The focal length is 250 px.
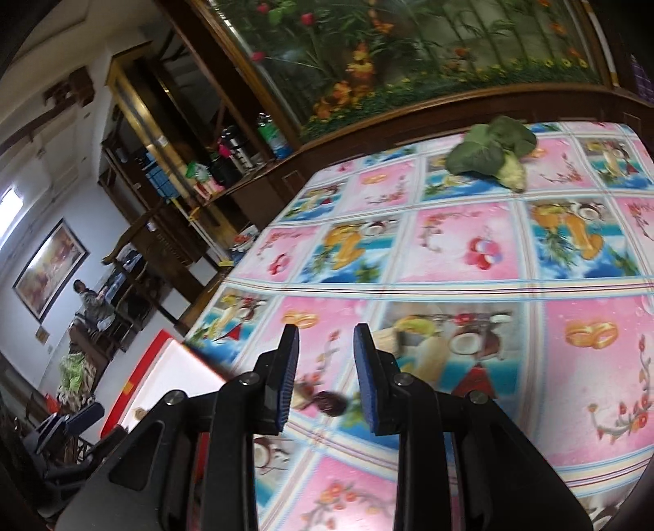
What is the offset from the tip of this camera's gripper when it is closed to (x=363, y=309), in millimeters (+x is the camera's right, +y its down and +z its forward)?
(38, 3, 116)

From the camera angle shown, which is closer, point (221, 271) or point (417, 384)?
point (417, 384)

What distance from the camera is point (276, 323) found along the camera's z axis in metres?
0.30

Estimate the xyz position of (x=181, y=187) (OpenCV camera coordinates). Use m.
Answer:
(-1.339, -0.772, 2.002)

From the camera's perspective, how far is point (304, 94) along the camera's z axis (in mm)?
1153

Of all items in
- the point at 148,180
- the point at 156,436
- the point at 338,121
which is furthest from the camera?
the point at 148,180

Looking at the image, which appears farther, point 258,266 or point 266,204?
point 266,204

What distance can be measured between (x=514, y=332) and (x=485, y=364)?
0.04m

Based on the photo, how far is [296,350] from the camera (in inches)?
4.17

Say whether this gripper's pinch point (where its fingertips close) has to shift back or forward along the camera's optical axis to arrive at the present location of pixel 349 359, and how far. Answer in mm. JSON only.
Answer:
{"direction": "forward", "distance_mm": 82}

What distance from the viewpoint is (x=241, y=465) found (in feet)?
0.14

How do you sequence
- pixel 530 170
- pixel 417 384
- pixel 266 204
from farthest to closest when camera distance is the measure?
pixel 266 204, pixel 530 170, pixel 417 384

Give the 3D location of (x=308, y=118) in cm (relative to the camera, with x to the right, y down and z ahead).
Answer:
(-9.2, -87.5, 126.7)

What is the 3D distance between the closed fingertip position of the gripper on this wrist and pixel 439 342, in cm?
10.4

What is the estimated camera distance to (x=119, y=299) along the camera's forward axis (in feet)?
8.84

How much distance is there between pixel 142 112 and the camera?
141.3cm

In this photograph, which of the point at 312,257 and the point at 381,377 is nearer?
the point at 381,377

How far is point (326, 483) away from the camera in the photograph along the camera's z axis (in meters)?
0.13

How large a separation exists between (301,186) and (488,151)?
1.34m

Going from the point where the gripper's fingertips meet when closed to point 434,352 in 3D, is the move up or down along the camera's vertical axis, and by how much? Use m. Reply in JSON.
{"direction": "down", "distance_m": 0.028}

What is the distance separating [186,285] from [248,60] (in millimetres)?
1305

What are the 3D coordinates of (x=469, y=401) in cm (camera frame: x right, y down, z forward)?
(4.7, 4.3, 6.3)

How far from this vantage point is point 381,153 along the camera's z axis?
0.49m

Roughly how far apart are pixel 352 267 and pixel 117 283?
3846mm

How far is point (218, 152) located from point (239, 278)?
6.223 ft

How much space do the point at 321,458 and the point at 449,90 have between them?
129.2 centimetres

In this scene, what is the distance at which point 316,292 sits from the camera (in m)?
0.30
